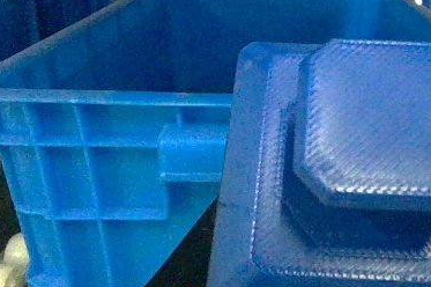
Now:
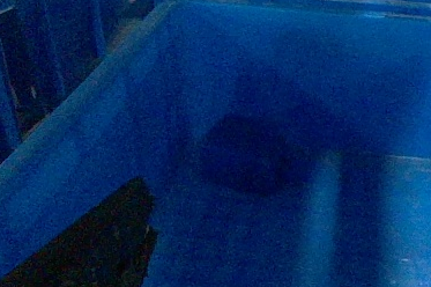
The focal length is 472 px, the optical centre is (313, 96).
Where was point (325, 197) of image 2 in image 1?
hidden
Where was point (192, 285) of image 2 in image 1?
hidden
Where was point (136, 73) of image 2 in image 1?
[143, 8]
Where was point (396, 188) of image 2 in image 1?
hidden
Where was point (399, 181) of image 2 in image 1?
hidden
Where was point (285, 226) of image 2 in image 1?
hidden
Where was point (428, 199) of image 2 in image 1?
hidden
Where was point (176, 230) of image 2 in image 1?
hidden
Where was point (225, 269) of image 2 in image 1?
hidden
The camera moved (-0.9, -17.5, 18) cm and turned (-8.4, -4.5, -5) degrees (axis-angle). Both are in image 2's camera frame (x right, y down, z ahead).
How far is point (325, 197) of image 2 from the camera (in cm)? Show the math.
In image 1: hidden, so can't triangulate
Depth ≈ 44.4 cm
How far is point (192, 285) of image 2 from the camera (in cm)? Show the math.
In image 1: hidden, so can't triangulate
Depth ≈ 36.0 cm
